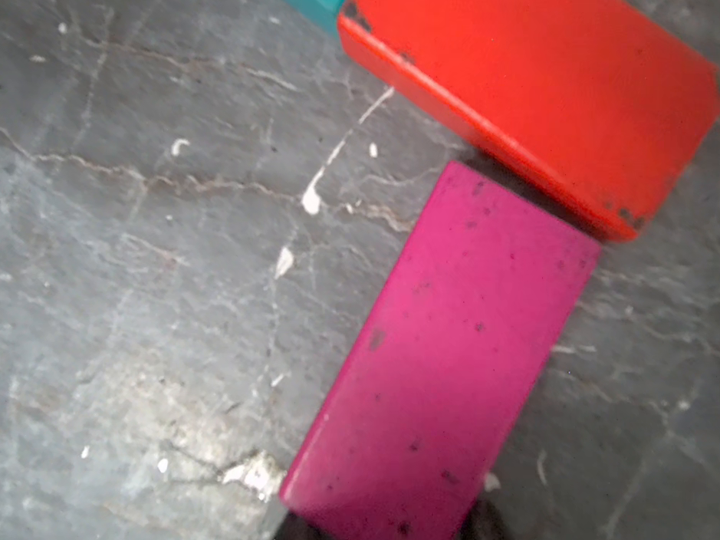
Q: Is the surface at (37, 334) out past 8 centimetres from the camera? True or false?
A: True.
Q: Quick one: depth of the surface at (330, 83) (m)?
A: 0.098 metres.
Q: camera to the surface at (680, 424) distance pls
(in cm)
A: 9.3 centimetres.
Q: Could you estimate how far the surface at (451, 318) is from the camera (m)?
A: 0.083 metres.
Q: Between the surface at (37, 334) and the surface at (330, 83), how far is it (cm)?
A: 7.4 centimetres.
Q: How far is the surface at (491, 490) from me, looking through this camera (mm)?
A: 98 millimetres.
